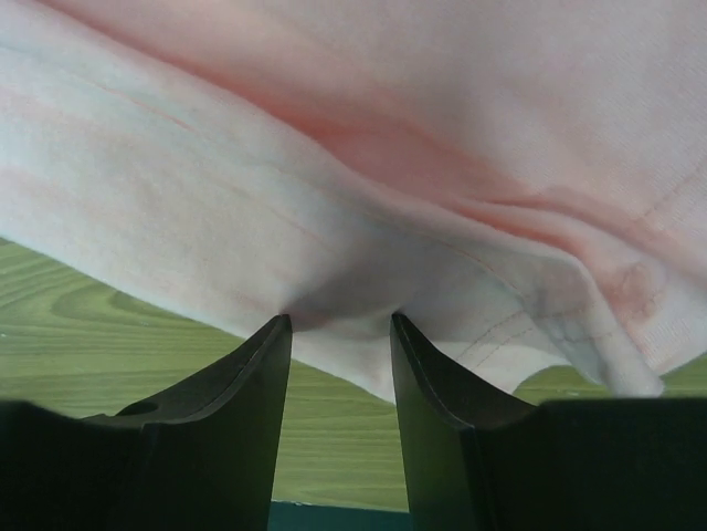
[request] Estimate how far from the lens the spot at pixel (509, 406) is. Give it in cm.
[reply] About 7.3 cm.
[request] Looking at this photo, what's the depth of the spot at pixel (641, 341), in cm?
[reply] 13.2 cm.
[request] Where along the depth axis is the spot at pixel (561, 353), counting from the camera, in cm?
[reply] Looks like 14.3 cm.
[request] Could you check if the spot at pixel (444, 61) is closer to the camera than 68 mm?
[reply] no
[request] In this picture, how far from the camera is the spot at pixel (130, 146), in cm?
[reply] The camera is 12.7 cm from the spot at pixel (130, 146).
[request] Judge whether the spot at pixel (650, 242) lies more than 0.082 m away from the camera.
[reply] yes
